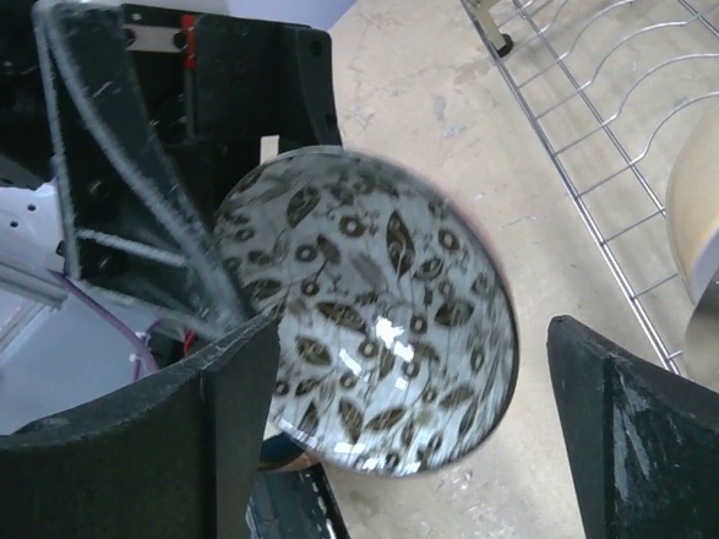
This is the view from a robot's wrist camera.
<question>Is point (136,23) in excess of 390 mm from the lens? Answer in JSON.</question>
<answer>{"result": false}</answer>
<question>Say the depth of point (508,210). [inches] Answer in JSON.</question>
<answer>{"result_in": 16}</answer>
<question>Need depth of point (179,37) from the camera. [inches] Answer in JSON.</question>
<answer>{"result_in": 8}</answer>
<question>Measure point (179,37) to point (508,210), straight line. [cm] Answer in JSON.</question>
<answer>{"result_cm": 26}</answer>
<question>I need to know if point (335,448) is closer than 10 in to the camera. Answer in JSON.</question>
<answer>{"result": true}</answer>
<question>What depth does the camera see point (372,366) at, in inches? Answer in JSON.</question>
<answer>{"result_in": 9}</answer>
